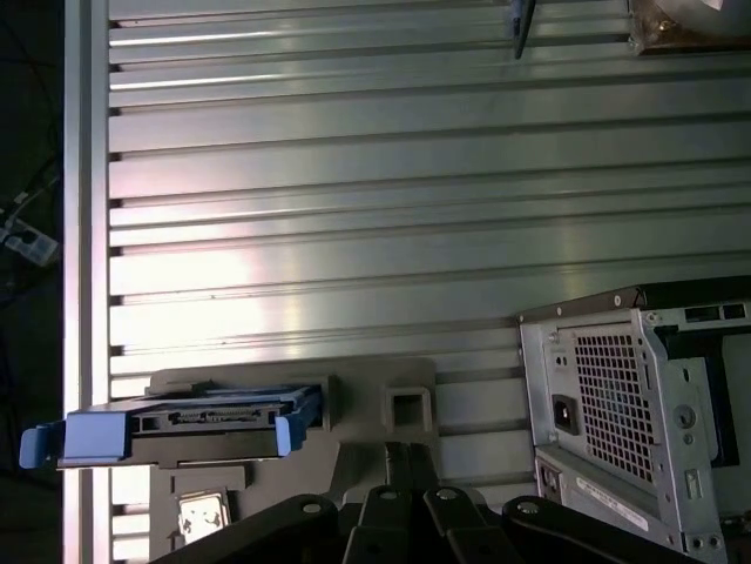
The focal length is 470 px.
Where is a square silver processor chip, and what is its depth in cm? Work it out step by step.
Position in the image: (204, 514)
Edge pixels: (179, 520), (227, 511)
Apparent size = sqrt((227 - 179)^2 + (520 - 511)^2) = 49 px
Real size ≈ 3.5 cm
Distance from the camera = focal length * real size / apparent size = 470 * 3.5 / 49 = 33.6 cm
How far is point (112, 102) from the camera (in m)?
0.386
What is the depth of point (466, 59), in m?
0.396
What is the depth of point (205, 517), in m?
0.328
